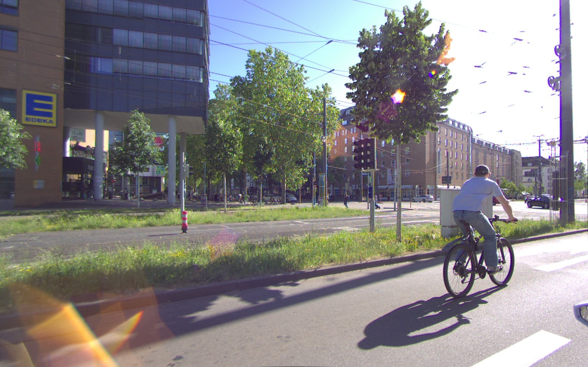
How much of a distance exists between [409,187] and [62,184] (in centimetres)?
7022

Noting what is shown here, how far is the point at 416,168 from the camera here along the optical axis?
75.2 metres

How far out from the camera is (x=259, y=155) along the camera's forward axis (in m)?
32.5

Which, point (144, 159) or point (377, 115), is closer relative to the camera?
point (377, 115)

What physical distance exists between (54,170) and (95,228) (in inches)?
867

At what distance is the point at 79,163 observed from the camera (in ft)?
111

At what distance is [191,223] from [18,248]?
6877 mm

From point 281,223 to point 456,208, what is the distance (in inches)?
442

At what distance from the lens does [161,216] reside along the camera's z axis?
1506 cm

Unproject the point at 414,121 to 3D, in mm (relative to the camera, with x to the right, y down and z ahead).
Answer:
(2951, -1555, 7541)

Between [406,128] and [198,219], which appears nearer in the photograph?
[406,128]

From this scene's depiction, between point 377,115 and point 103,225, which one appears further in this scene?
point 103,225

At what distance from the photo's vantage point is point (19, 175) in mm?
27346

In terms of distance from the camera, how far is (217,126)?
18971 millimetres

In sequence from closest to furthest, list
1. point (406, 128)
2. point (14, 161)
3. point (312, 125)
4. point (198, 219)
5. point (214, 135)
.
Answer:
point (406, 128), point (198, 219), point (214, 135), point (14, 161), point (312, 125)

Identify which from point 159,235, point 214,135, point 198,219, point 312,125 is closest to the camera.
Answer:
point 159,235

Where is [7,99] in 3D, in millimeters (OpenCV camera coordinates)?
(-26258, -7518, 27395)

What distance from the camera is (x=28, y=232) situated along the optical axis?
1122 centimetres

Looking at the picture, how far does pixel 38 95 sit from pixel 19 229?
76.0 feet

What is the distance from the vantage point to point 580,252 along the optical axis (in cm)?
718

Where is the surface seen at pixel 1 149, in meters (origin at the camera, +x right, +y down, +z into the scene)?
(-13.04, -1.53, 13.32)

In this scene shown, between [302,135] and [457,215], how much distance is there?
42375mm

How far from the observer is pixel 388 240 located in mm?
8129
